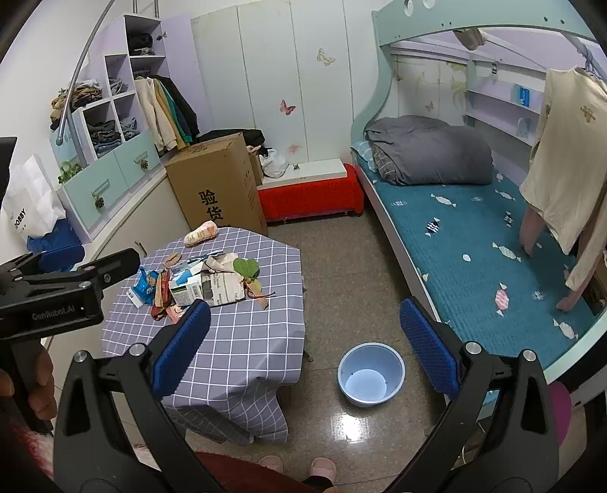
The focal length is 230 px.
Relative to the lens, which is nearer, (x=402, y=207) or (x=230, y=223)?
(x=402, y=207)

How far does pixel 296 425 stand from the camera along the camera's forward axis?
0.761 m

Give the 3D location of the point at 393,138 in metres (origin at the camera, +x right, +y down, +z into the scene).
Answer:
(0.588, -0.638, 1.383)

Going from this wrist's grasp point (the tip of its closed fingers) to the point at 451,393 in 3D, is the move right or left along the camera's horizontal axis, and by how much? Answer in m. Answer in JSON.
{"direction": "right", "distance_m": 0.050}

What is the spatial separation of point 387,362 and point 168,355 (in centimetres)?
97.5

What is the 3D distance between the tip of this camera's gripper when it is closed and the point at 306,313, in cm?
118.4

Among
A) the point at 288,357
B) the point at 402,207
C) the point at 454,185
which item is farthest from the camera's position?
the point at 454,185

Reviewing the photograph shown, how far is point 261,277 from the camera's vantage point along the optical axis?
0.549 metres

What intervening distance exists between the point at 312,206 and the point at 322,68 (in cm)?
110.2

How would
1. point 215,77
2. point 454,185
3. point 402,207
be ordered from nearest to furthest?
point 402,207
point 454,185
point 215,77

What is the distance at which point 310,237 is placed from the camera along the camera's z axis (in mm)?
1763

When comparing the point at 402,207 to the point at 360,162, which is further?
the point at 360,162

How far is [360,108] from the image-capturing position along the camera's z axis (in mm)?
1648

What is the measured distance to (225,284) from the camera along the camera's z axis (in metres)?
0.513

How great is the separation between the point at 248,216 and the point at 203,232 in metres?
0.758

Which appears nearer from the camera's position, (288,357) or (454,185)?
(288,357)

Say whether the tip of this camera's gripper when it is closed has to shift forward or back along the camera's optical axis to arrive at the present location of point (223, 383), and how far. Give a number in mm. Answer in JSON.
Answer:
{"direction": "forward", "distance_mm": 217}

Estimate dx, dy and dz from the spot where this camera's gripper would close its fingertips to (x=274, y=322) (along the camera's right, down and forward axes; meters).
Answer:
(-0.063, 0.141, 0.318)

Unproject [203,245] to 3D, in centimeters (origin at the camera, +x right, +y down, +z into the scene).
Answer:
(-31.6, 3.5, 68.2)

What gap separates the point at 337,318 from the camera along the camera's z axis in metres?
1.192

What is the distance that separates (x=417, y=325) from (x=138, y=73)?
2.047 metres

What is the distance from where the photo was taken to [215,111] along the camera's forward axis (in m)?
1.600

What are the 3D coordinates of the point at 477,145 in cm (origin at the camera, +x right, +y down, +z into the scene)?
(113.7, -58.6, 115.7)

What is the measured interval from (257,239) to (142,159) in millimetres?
1012

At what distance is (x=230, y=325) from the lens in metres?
0.451

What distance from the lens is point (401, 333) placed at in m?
1.053

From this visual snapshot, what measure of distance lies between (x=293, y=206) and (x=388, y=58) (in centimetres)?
143.1
